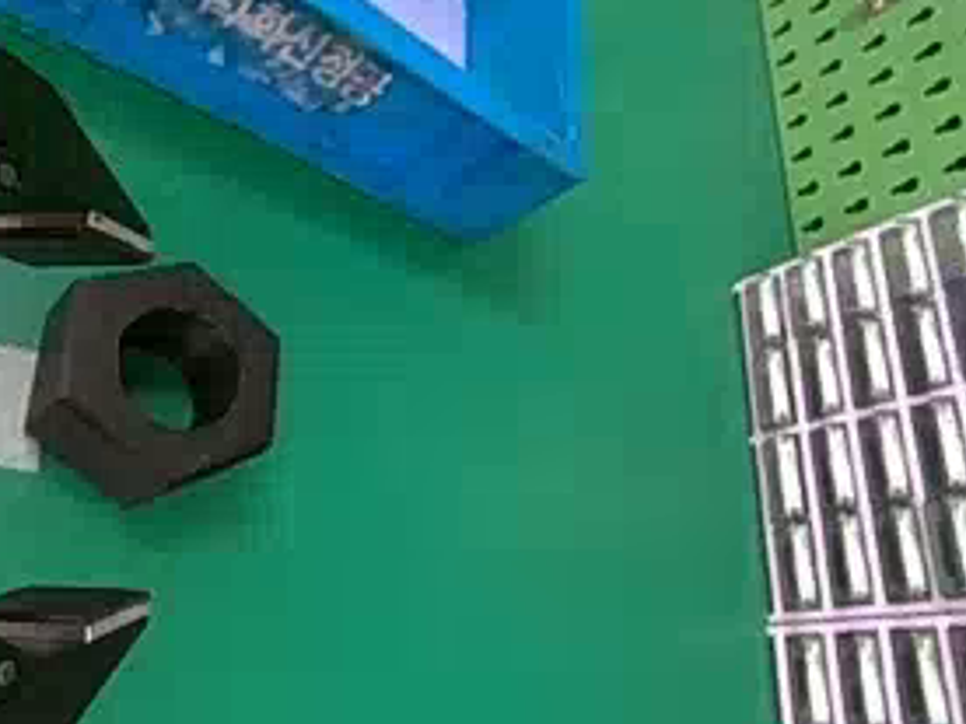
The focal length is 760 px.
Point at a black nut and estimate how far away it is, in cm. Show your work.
Pixel: (155, 309)
Edge pixels: (154, 271), (154, 494)
Apparent size = 494 - 271 = 223 px
True size ≈ 8.8 cm
Distance from the camera = focal length × true size / apparent size = 760 × 8.8 / 223 = 30.0 cm
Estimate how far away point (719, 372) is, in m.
0.692
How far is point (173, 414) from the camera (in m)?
0.340
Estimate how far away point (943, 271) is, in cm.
59.9
